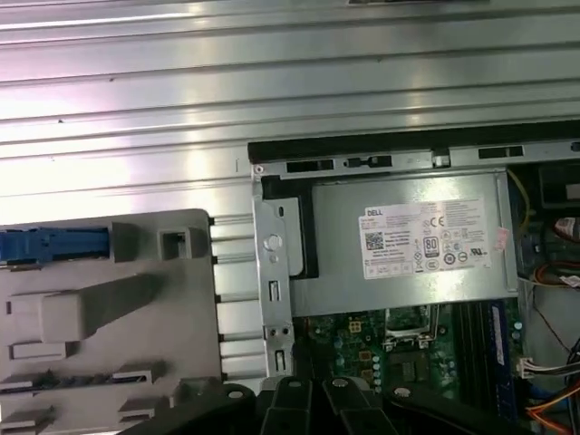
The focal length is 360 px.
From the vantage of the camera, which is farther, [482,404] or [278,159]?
[482,404]

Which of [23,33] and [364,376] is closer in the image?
[364,376]

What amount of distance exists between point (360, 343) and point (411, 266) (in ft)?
0.539

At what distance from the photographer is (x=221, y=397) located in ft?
0.348

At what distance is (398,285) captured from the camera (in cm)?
21.4

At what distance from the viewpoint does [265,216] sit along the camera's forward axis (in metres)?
0.200

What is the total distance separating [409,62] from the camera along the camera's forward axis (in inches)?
15.08

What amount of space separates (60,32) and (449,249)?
433 millimetres

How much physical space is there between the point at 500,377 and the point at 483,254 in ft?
0.638

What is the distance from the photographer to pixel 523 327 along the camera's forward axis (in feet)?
1.177

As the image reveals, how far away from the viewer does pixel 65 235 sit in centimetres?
26.2

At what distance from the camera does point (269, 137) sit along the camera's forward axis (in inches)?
14.79

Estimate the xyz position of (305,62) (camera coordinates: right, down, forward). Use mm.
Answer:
(19, -169, 380)

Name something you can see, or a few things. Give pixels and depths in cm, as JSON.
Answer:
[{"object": "stand", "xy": [109, 344], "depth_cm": 35.5}]

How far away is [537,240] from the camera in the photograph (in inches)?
13.26

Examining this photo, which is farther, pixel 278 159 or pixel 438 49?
pixel 438 49

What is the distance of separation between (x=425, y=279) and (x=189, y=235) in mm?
206

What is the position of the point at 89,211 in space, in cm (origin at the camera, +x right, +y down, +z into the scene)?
(-20.5, -1.0, 36.8)
